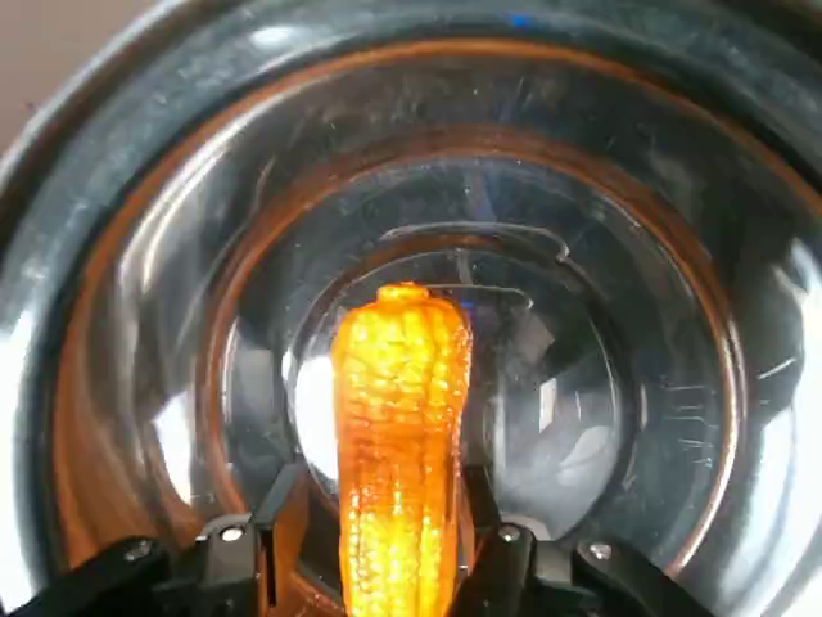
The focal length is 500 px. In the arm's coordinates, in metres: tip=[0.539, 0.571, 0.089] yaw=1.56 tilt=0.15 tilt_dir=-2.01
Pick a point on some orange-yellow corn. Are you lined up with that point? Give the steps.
Orange-yellow corn: at (398, 436)
Spot straight below the gripper: (385, 484)
Error right in the image ≈ 0.006 m
Error up in the image ≈ 0.019 m
Image right, in the arm's axes = (cos(yaw), sin(yaw)) = (cos(1.56), sin(1.56)) = (0.011, 1.000)
Image up, in the arm's axes = (-sin(yaw), cos(yaw)) = (-1.000, 0.011)
Move = error right × image right + error up × image up = 0.006 × (0.011, 1.000) + 0.019 × (-1.000, 0.011) = (-0.019, 0.006) m
Target = tip + move = (0.539, 0.571) + (-0.019, 0.006) = (0.520, 0.577) m
Distance to move = √((-0.019)² + 0.006²) = 0.01992 m
Lined up (within 0.02 m)? 0.01992 < 0.02, so yes
